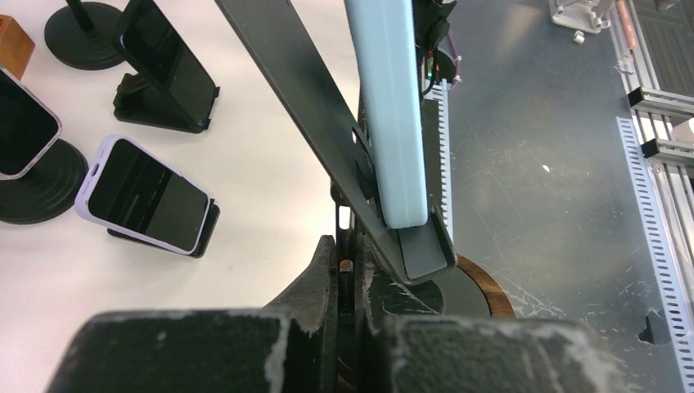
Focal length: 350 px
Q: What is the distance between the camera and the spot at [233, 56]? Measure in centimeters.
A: 54 centimeters, roughly.
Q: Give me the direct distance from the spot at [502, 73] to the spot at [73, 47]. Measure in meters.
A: Estimated: 0.67 meters.
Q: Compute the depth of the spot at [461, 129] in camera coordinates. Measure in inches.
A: Approximately 22 inches.
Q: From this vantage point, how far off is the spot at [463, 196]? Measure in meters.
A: I'd estimate 0.52 meters.
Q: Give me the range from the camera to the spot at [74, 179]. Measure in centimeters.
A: The spot at [74, 179] sits about 42 centimeters away.
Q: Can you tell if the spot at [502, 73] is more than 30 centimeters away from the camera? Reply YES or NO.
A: YES
